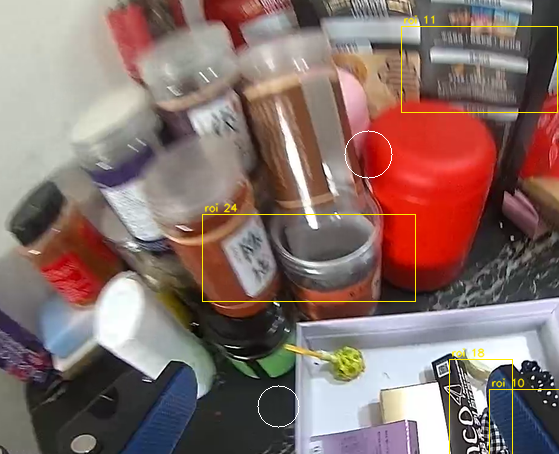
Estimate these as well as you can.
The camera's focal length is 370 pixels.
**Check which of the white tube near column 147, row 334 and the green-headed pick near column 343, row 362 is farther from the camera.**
The green-headed pick

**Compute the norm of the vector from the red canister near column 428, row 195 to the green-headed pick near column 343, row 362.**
143 millimeters

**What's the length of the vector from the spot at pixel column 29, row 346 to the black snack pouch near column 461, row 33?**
514 millimeters

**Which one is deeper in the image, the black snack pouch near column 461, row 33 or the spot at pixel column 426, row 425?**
The black snack pouch near column 461, row 33

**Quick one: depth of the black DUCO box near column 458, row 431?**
207 millimeters

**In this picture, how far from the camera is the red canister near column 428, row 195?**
237 millimeters

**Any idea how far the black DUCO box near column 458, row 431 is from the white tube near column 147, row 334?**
224 millimeters

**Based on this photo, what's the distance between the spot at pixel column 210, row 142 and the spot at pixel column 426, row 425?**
234 millimeters

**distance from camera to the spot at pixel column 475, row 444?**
196 millimeters

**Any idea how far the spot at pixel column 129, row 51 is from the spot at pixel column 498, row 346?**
391 millimeters

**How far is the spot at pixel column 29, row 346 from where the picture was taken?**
322 millimeters

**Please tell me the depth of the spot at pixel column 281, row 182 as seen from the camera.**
228 millimeters

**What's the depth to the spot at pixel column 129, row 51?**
246 millimeters

